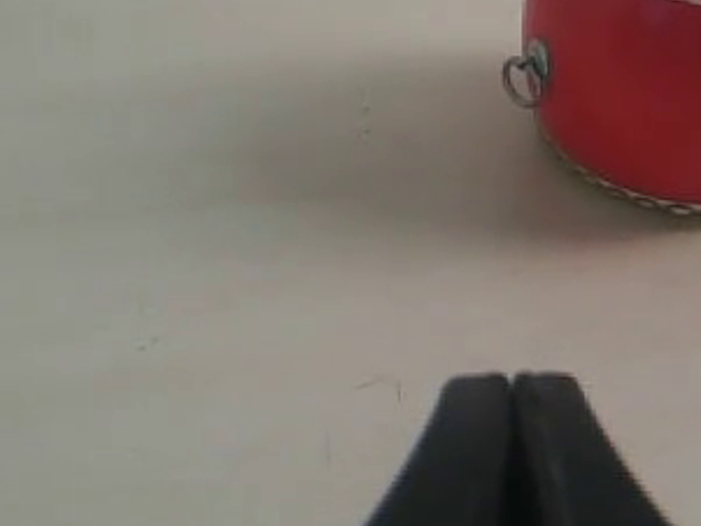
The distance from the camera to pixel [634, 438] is 34cm.
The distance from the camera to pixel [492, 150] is 46cm.
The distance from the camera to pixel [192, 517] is 33cm.
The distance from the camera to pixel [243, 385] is 37cm.
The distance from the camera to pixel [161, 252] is 41cm.
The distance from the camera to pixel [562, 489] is 9cm.
